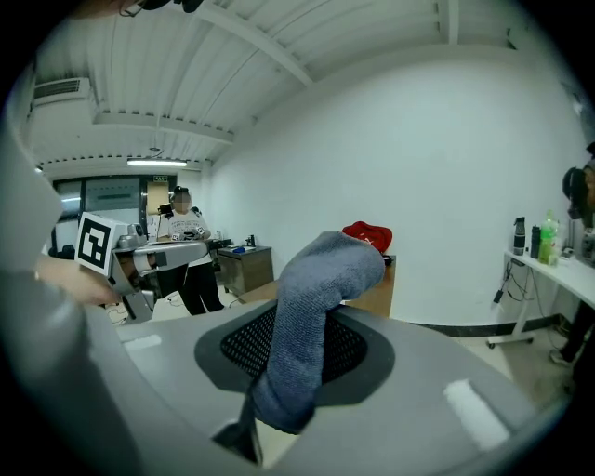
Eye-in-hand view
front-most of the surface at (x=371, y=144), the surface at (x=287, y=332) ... surface at (x=287, y=332)
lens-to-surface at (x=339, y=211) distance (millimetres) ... 1251
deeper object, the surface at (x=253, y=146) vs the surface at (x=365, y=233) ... surface at (x=253, y=146)
